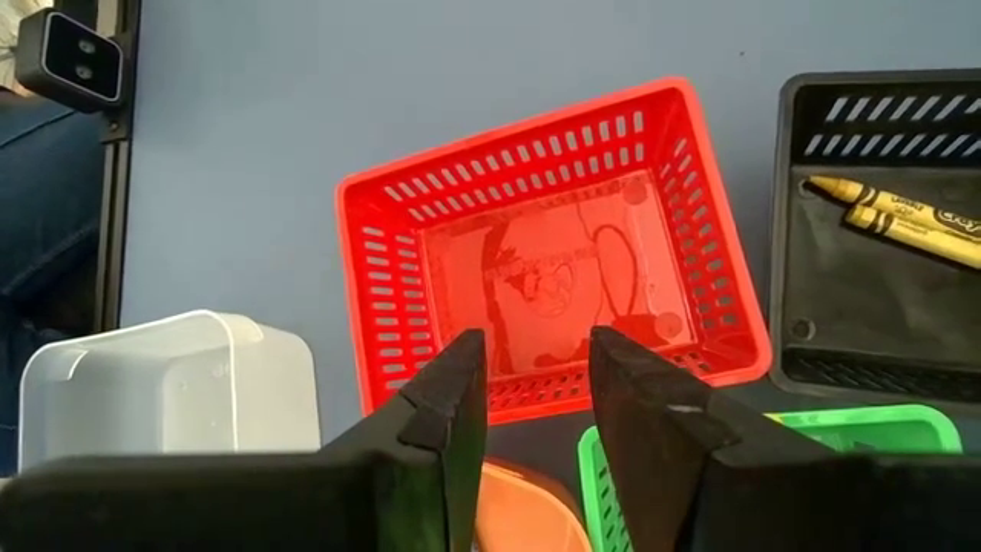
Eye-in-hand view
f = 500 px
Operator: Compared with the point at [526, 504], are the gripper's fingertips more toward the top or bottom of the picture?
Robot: The gripper's fingertips are closer to the top edge than the point at [526, 504].
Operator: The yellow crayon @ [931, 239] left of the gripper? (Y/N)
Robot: N
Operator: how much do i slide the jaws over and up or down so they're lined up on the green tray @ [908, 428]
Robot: Roughly 124 mm right and 46 mm down.
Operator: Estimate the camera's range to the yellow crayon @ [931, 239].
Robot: 194 mm or so.
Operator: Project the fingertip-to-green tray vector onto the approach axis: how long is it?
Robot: 35 mm more.
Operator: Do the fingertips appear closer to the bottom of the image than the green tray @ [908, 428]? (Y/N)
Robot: N.
